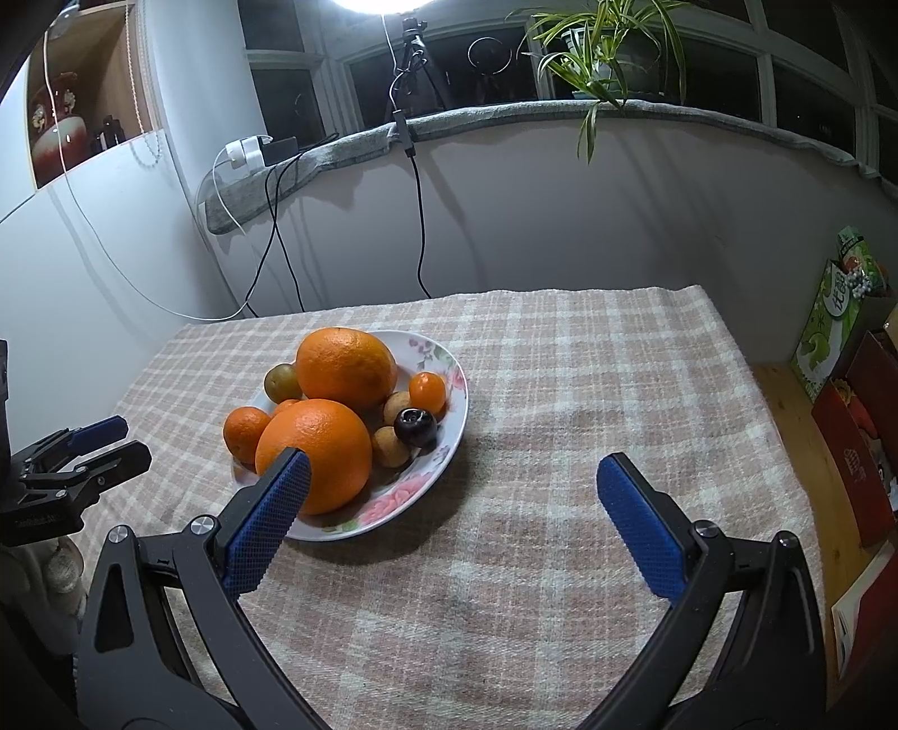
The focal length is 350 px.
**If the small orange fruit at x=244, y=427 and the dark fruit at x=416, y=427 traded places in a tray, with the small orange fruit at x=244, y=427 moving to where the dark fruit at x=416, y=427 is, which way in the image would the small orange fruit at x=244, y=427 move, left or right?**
Right

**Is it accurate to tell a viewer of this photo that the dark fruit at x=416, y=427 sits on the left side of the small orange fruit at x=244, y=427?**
No

